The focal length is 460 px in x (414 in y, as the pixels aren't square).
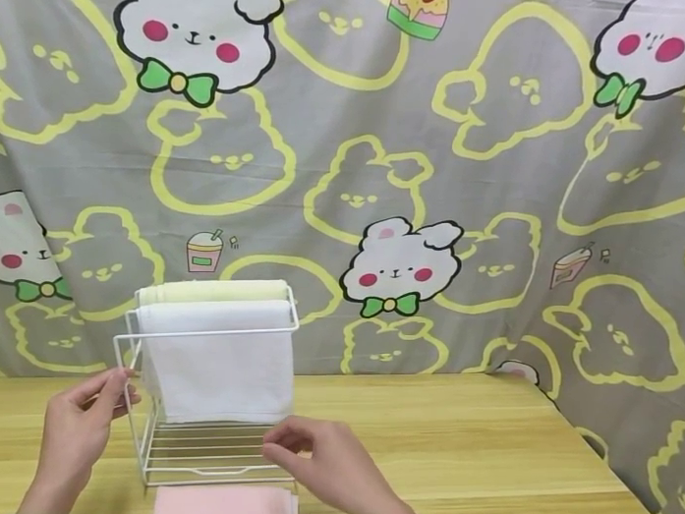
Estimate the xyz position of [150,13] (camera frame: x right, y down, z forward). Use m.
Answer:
(-0.232, -0.326, 0.547)

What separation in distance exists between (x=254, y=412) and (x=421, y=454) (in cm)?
27.0

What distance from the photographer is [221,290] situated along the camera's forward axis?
536 millimetres

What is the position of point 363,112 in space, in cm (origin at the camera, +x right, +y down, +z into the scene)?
(2.7, -22.7, 67.8)

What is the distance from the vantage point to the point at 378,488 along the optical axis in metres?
0.40

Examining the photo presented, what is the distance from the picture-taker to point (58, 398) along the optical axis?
411 millimetres

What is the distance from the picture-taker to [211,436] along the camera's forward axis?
0.61 m

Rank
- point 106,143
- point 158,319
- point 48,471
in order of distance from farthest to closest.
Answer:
point 106,143 → point 158,319 → point 48,471

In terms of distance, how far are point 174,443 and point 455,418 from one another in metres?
0.44

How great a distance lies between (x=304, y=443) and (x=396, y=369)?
14.85 inches

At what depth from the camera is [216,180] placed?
0.66 m

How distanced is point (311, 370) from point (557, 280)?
42.0 cm

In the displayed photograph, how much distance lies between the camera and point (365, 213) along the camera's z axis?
72.7cm

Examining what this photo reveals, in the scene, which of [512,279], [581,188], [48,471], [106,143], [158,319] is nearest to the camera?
[48,471]

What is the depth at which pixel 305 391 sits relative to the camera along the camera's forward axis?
78.4 cm

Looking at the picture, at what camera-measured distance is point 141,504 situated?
1.686ft

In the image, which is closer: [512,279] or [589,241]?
[589,241]

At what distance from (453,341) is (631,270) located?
290 mm

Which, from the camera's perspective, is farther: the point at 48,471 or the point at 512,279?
the point at 512,279

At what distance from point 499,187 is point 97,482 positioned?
0.74 m

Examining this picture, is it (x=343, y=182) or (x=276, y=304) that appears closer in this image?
(x=276, y=304)

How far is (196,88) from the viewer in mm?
601

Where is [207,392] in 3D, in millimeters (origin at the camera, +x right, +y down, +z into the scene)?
(-162, 181, 525)
